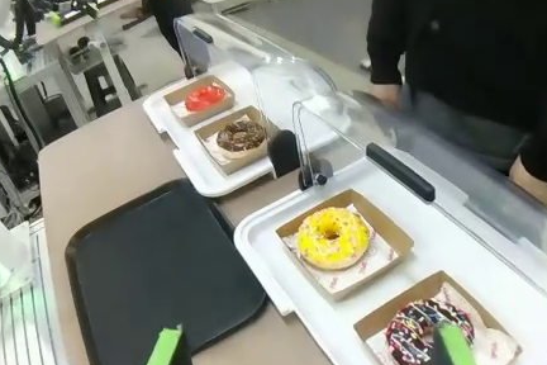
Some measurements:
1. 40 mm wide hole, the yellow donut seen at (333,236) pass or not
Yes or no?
no
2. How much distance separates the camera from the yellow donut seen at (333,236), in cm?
61.3
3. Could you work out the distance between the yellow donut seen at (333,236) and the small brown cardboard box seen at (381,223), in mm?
67
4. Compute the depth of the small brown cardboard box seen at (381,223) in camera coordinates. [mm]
602
